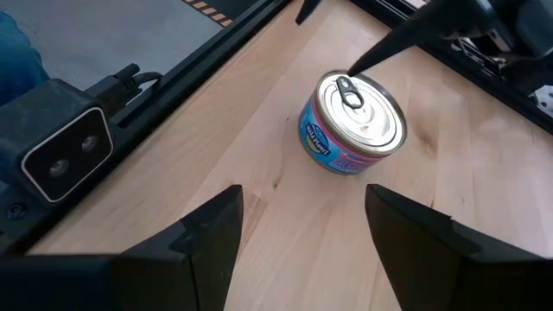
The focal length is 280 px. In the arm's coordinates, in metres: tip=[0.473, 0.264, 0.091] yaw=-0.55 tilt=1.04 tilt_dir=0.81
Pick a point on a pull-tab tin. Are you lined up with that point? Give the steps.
Pull-tab tin: pixel (354, 123)
Where the gripper would land, going straight down: (245, 264)
Error right in the image: about 0.068 m
Error up in the image: about 0.101 m
Image right, in the arm's axes = (cos(yaw), sin(yaw)) = (cos(-0.55), sin(-0.55)) = (0.853, -0.523)
Image up, in the arm's axes = (-sin(yaw), cos(yaw)) = (0.523, 0.853)
Move = error right * image right + error up * image up = 0.068 * (0.853, -0.523) + 0.101 * (0.523, 0.853) = (0.111, 0.051) m
Target = tip + move = (0.473, 0.264) + (0.111, 0.051) = (0.584, 0.315) m
Length of the move = sqrt(0.111^2 + 0.051^2) = 0.122 m
Lined up (within 0.02 m)? 0.122 >= 0.02, so no
